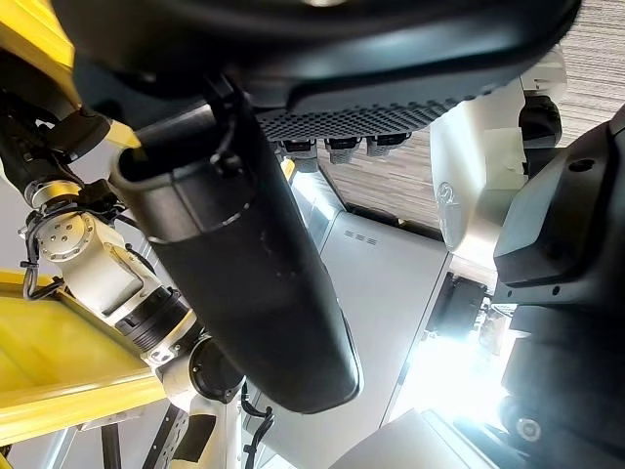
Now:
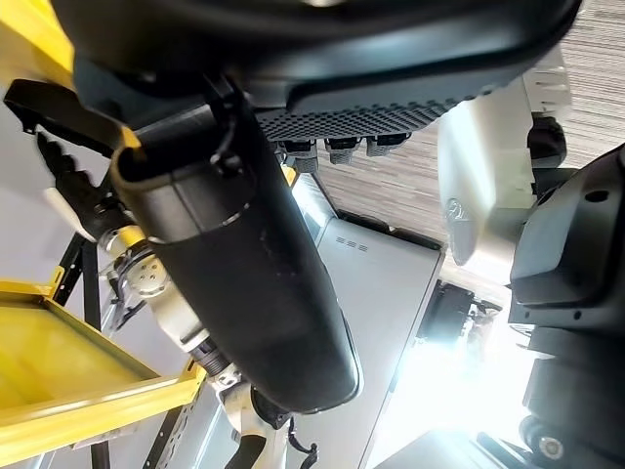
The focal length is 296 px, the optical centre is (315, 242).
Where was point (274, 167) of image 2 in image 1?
on the gripper
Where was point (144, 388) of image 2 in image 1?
[148, 374]
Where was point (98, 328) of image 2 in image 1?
hidden
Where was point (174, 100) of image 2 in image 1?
on the gripper
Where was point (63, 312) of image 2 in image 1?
[75, 303]
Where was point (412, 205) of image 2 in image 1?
[421, 197]
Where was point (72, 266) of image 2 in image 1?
hidden
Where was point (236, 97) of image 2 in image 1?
on the gripper
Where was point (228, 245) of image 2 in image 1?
on the gripper
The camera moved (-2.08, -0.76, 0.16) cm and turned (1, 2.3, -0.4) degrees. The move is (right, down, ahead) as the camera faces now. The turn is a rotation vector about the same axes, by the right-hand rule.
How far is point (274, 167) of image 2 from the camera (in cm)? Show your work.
Match in image 1: it moves with the camera, so can't triangulate
Depth by eye ≈ 6.9 cm
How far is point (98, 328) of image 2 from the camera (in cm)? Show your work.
Match in image 1: hidden, so can't triangulate
Depth by eye ≈ 64.5 cm
